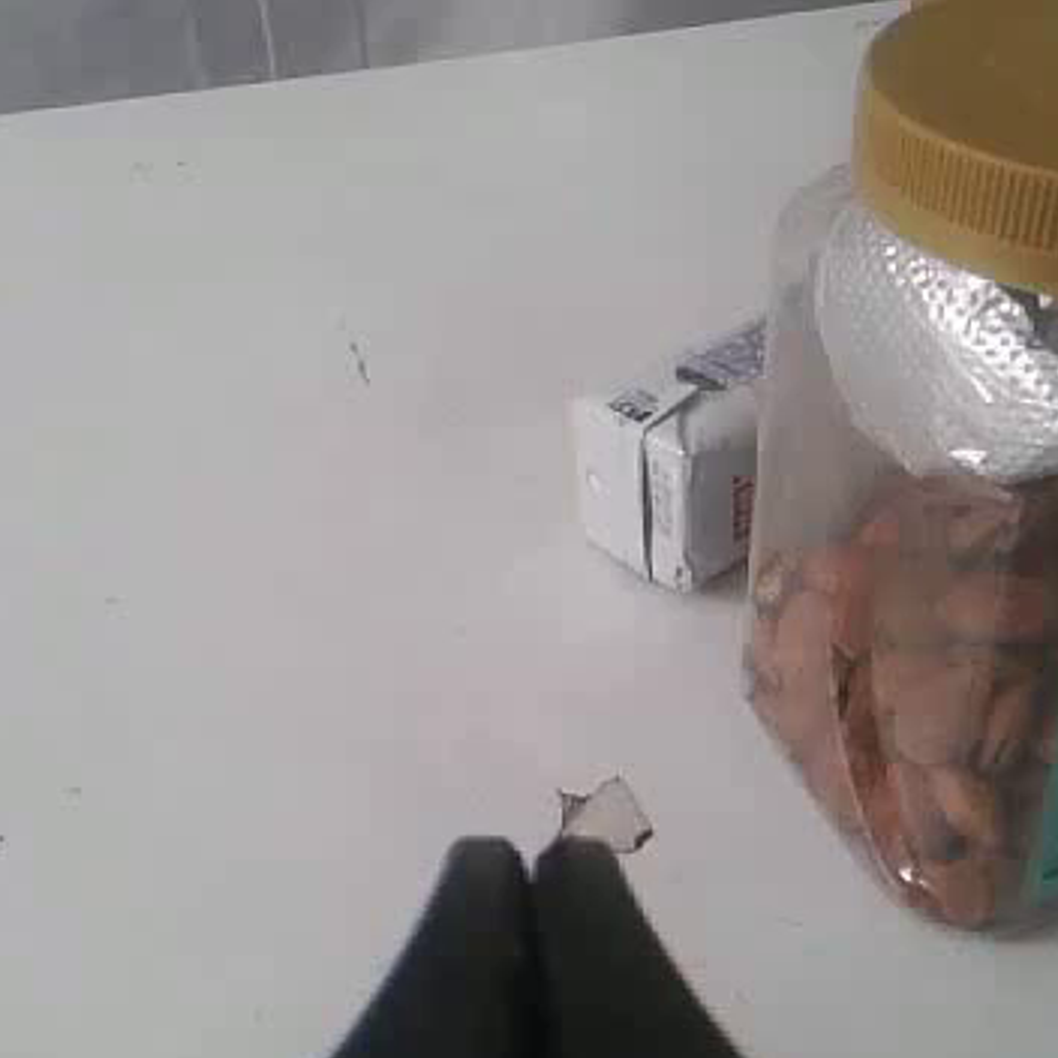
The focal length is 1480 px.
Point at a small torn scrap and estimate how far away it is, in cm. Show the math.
Location: (608, 816)
Endpoints: (560, 814), (647, 814)
Span in the image = 647 − 560 = 87 px
Real span ≈ 1.9 cm
Distance = focal length × real span / span in the image = 1480 × 1.9 / 87 = 32.3 cm
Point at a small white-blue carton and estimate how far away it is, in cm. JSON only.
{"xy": [671, 473], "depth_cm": 35.2}
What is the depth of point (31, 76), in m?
0.73
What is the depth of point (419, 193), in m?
0.59
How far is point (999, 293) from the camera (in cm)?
21.9
